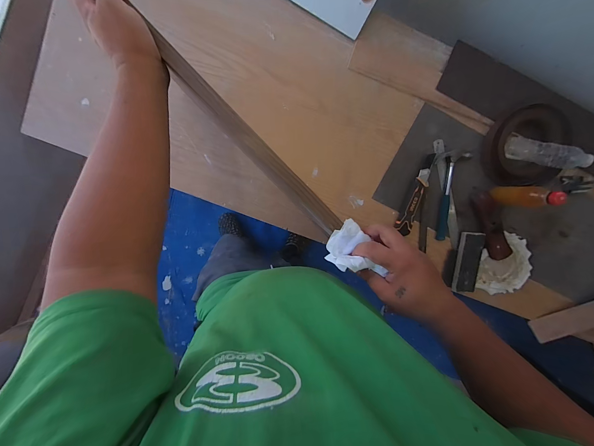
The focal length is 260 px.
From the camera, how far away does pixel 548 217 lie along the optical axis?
0.78 m

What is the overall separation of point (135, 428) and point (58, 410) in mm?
46

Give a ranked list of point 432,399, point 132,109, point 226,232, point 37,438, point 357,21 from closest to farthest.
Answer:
point 37,438, point 432,399, point 132,109, point 357,21, point 226,232

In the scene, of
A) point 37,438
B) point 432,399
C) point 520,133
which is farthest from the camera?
point 520,133

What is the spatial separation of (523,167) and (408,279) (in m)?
0.68

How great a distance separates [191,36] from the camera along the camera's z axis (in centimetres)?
61.4

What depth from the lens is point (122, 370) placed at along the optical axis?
181 millimetres

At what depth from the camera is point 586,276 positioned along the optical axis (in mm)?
795

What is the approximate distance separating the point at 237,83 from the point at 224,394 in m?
0.65

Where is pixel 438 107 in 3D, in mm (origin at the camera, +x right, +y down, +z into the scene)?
(375, -307, 692)

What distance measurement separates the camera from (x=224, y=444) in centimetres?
15.5

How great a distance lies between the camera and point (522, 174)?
72.8 centimetres

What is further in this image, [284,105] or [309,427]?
[284,105]

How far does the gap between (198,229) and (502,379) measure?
4.037ft

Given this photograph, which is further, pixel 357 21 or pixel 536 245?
pixel 536 245

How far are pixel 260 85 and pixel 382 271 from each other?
549mm

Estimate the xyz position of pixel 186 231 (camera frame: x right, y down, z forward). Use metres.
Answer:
(-0.555, 0.044, 1.277)

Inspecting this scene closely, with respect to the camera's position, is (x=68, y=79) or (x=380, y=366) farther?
(x=68, y=79)

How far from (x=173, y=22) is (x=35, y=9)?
565 millimetres

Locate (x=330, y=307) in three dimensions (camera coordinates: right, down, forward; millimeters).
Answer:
(38, 97, 297)

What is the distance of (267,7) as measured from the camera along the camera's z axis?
0.63 m

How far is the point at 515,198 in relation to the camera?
2.131 feet

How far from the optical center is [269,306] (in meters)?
0.30
